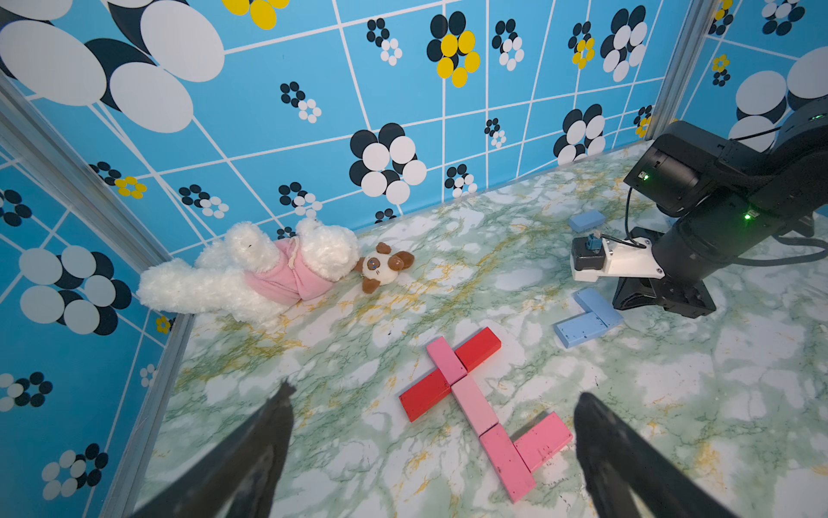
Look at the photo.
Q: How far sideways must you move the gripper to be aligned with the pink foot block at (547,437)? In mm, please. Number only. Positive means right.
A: 133
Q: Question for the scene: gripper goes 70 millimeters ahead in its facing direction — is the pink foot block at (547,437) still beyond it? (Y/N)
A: Y.
